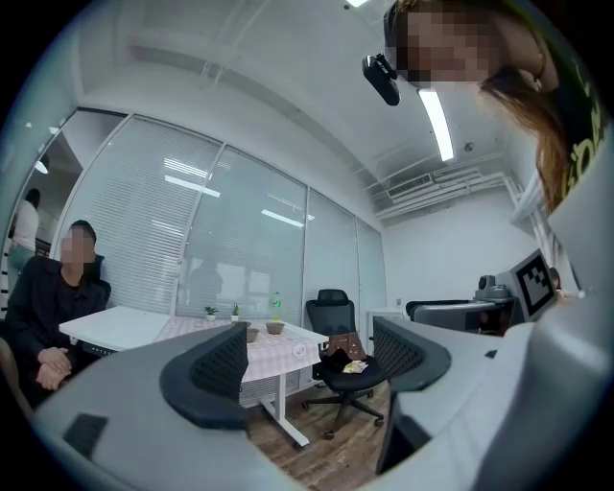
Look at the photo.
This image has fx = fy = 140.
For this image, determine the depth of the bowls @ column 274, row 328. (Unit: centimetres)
74.9cm, roughly.

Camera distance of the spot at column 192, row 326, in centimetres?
Approximately 59.7cm.

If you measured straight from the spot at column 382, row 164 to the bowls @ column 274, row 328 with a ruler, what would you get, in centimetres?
The distance is about 329.8cm.

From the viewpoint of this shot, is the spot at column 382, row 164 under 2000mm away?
No

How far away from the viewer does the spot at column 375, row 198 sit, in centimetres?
It's 342.4cm away.

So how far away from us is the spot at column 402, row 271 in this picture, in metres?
Estimated at 2.771m.

